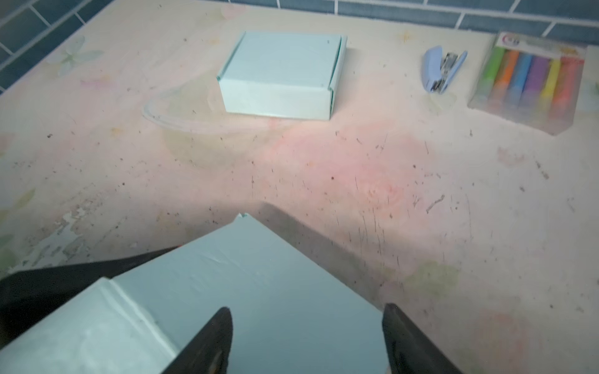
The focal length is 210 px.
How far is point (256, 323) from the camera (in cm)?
11.6
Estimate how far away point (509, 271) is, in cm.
19.5
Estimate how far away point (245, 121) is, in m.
0.299
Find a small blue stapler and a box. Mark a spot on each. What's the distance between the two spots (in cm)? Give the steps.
Small blue stapler: at (440, 69), depth ≈ 27.5 cm
Box: at (277, 77), depth ≈ 26.8 cm
Gap across the image ≈ 21.1 cm
Depth gap = 27.5 - 26.8 = 0.7 cm
Distance = √(gap across the image² + depth gap²) = √(21.1² + 0.7²) = 21.1 cm
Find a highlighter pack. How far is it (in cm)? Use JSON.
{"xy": [531, 74], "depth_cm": 26.7}
